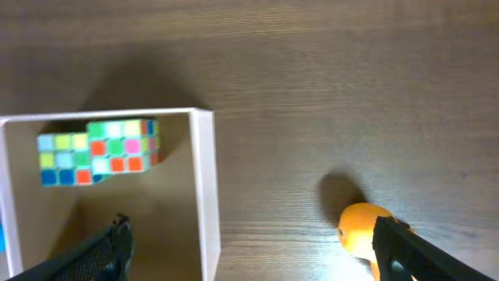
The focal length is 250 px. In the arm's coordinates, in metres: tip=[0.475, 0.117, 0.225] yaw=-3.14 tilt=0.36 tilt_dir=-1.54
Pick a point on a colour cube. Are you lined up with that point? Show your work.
Colour cube: at (63, 147)
Going straight down, the gripper lands at: (249, 154)
Error right in the picture ~ -0.200 m
Error up in the picture ~ 0.013 m
Picture right, in the arm's axes = (cos(yaw), sin(yaw)) = (cos(-3.14), sin(-3.14)) = (-1.000, -0.002)
Picture up, in the arm's axes = (-sin(yaw), cos(yaw)) = (0.002, -1.000)
Move = error right * picture right + error up * picture up = -0.200 * (-1.000, -0.002) + 0.013 * (0.002, -1.000) = (0.200, -0.013) m
New position = tip + move = (0.475, 0.117) + (0.200, -0.013) = (0.675, 0.104) m
Distance to move = sqrt(0.200**2 + (-0.013)**2) = 0.200 m
Lined up (within 0.02 m)? 0.200 >= 0.02, so no
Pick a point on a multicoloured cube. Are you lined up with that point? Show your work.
Multicoloured cube: at (123, 140)
Going straight down, the gripper lands at: (249, 154)
Error right in the picture ~ -0.134 m
Error up in the picture ~ 0.022 m
Picture right, in the arm's axes = (cos(yaw), sin(yaw)) = (cos(-3.14), sin(-3.14)) = (-1.000, -0.002)
Picture up, in the arm's axes = (-sin(yaw), cos(yaw)) = (0.002, -1.000)
Move = error right * picture right + error up * picture up = -0.134 * (-1.000, -0.002) + 0.022 * (0.002, -1.000) = (0.134, -0.022) m
New position = tip + move = (0.475, 0.117) + (0.134, -0.022) = (0.609, 0.095) m
Distance to move = sqrt(0.134**2 + (-0.022)**2) = 0.136 m
Lined up (within 0.02 m)? 0.136 >= 0.02, so no
